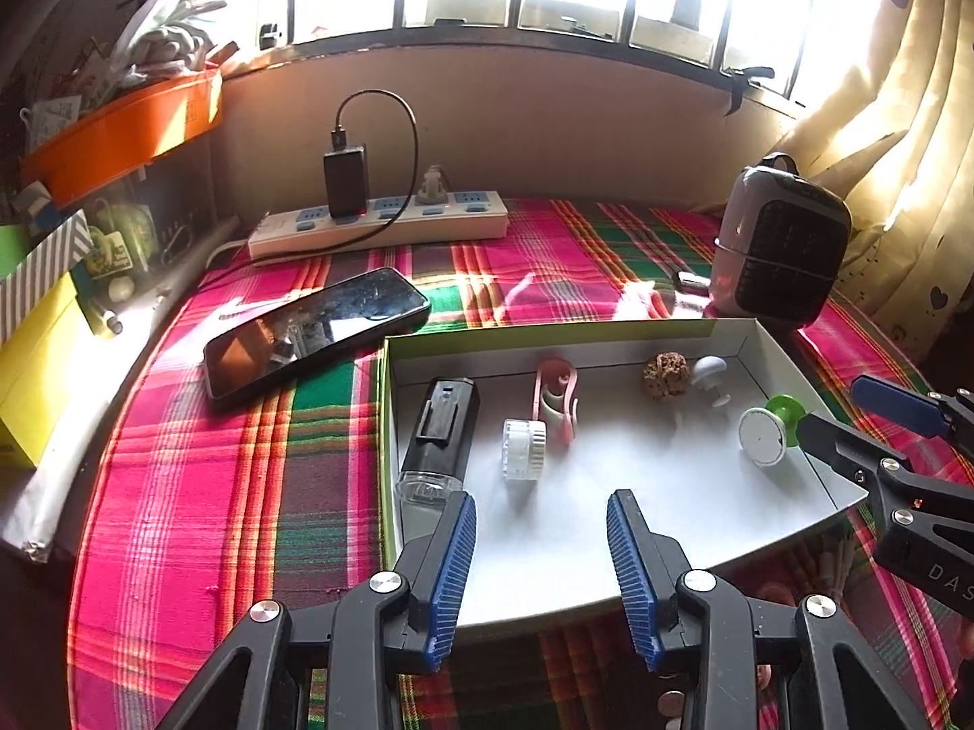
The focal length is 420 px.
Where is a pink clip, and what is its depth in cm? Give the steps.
Location: (556, 377)
Edges: (533, 400), (577, 401)
Size in pixels = sqrt((577 - 533)**2 + (401 - 400)**2) = 44 px
True size ~ 2.2 cm
Distance from the camera = focal length * true size / size in pixels = 420 * 2.2 / 44 = 21.0 cm
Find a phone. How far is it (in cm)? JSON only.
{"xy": [264, 353], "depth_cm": 21.9}
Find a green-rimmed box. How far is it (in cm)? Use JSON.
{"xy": [541, 560], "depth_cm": 16.7}
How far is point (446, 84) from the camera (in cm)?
37.8
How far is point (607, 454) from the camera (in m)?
0.209
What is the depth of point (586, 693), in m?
0.129
